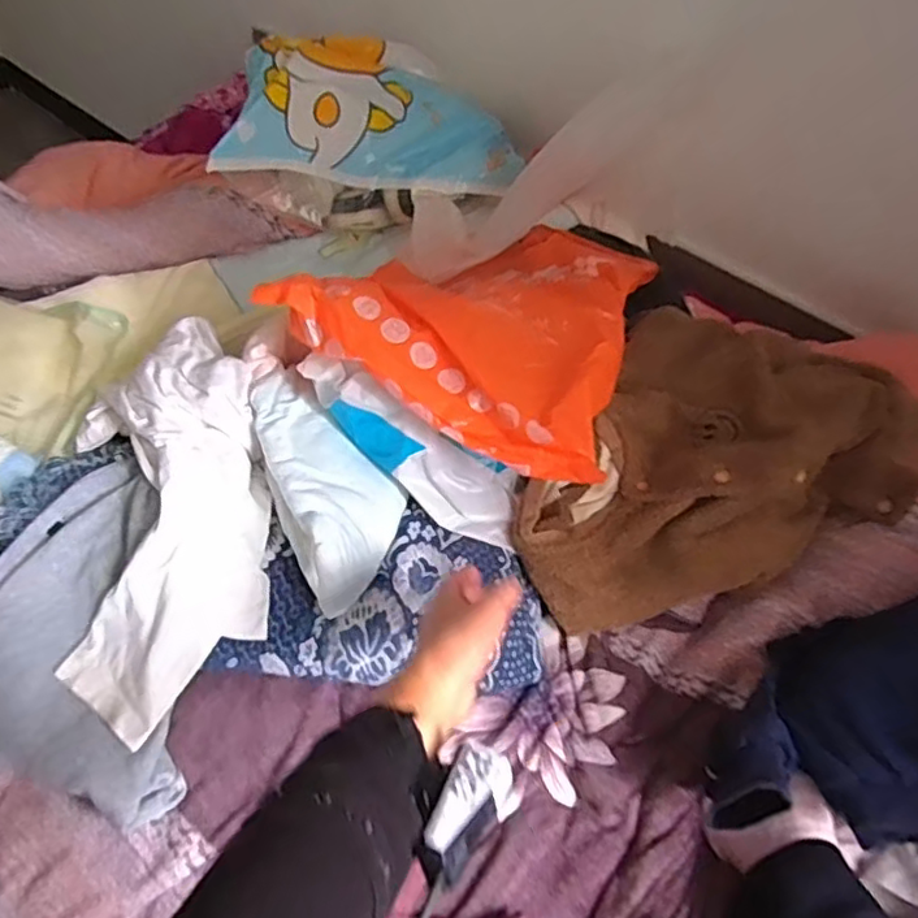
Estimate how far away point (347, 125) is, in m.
0.927
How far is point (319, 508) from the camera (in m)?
0.712
